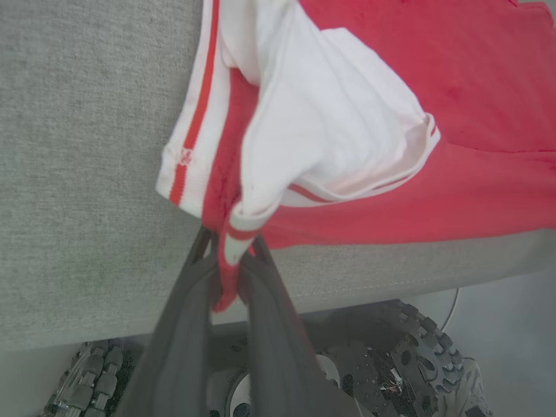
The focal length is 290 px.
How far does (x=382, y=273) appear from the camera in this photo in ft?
0.772

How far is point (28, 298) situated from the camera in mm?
116

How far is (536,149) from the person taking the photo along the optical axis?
263 mm

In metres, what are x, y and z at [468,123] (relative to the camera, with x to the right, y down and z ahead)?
(0.139, -0.063, 0.223)

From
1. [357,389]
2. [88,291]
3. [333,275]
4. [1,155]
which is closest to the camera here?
[1,155]

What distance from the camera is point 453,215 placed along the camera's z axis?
0.229 m

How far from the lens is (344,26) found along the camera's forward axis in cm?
16.5

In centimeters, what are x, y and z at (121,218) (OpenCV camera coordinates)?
(-7.4, 0.5, 12.7)

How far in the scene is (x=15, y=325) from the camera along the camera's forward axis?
0.383ft

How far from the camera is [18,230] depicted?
10.7 cm

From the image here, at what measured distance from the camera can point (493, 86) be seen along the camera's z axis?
0.768 ft

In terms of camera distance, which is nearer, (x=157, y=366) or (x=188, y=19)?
(x=157, y=366)

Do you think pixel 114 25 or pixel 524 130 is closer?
pixel 114 25

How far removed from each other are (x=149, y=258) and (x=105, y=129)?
6.5cm

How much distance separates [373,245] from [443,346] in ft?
1.152

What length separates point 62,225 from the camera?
115 mm

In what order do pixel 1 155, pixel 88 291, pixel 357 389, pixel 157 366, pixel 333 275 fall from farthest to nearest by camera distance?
pixel 357 389 > pixel 333 275 > pixel 88 291 > pixel 1 155 > pixel 157 366

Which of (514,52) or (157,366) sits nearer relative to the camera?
(157,366)

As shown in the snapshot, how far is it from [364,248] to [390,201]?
0.043 metres

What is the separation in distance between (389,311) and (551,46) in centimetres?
37.8

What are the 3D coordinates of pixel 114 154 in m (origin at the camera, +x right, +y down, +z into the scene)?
(-0.075, -0.025, 0.122)

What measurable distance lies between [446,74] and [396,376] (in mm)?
429

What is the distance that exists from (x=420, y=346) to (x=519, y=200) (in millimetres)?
295
